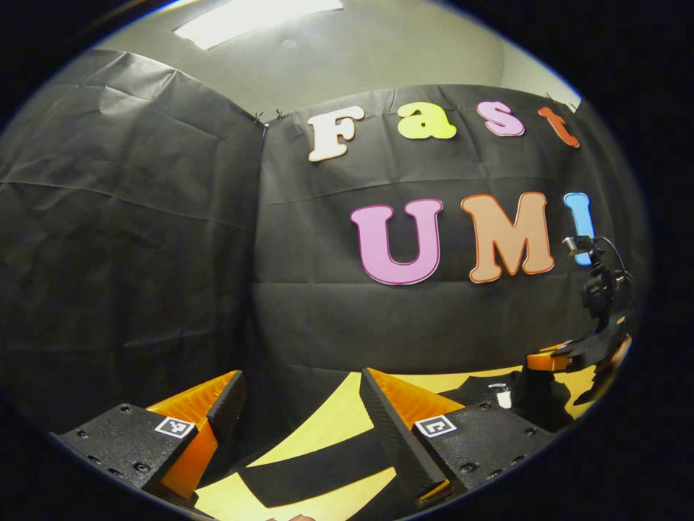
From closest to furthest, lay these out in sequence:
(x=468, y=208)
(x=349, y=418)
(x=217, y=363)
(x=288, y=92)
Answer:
1. (x=349, y=418)
2. (x=217, y=363)
3. (x=468, y=208)
4. (x=288, y=92)

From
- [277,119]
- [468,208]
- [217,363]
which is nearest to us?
[217,363]

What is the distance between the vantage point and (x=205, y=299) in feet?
1.870

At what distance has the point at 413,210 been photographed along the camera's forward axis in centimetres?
74.4

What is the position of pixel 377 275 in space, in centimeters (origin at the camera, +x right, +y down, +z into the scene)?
(10.5, 5.6, 76.7)

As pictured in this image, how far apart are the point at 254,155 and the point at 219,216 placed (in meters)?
0.480

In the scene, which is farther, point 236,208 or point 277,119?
point 277,119

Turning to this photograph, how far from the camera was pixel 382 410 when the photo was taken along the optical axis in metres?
0.098

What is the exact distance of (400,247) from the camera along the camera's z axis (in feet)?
2.464

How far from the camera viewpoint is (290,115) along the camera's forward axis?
100.7cm

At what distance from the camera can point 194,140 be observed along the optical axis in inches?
21.58

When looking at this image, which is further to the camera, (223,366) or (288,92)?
(288,92)

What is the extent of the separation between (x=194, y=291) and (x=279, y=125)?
1076 mm

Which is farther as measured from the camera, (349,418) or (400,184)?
(400,184)

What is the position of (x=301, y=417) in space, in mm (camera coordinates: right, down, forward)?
(-157, 769, 753)

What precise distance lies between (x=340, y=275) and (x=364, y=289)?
0.103m

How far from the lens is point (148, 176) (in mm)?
391

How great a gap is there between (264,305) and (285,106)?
2156 mm

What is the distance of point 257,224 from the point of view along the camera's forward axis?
97.8 cm

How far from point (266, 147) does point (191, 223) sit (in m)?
0.745

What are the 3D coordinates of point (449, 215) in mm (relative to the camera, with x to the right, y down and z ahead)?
(345, -167, 697)

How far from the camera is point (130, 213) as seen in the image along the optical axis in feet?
1.129

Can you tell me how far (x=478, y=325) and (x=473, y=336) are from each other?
0.039 m
